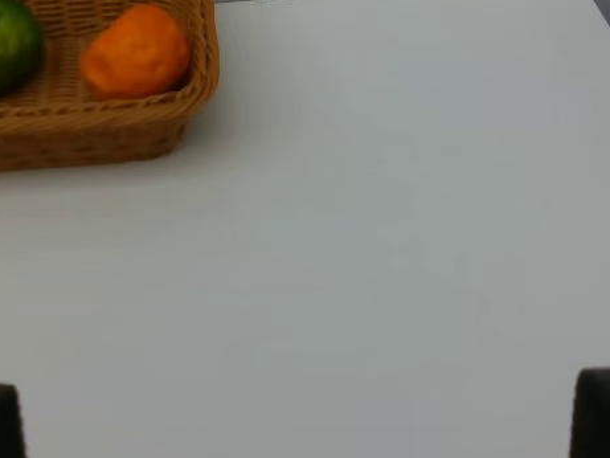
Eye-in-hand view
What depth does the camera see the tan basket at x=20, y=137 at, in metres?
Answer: 0.499 metres
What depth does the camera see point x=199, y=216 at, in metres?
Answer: 0.518 metres
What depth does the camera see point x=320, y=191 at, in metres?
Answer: 0.534 metres
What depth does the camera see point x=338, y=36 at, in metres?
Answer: 0.659 metres
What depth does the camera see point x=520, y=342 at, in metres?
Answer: 0.453 metres
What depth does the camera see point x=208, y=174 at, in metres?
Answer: 0.545 metres
